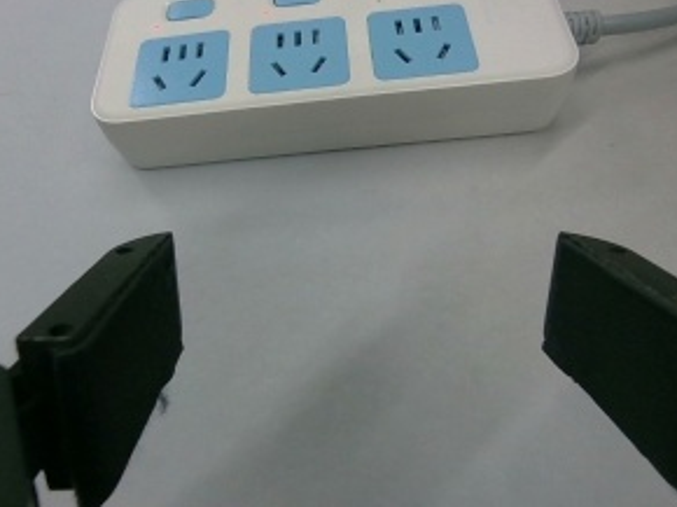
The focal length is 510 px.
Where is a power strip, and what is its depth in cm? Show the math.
Pixel: (412, 50)
Endpoints: (96, 83), (567, 33)
Apparent size = √((567 - 96)² + (83 - 33)²) = 474 px
Real size ≈ 16.3 cm
Distance = focal length · real size / apparent size = 510 · 16.3 / 474 = 17.5 cm
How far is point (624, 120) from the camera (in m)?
0.182
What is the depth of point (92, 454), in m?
0.067
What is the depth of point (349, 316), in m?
0.156
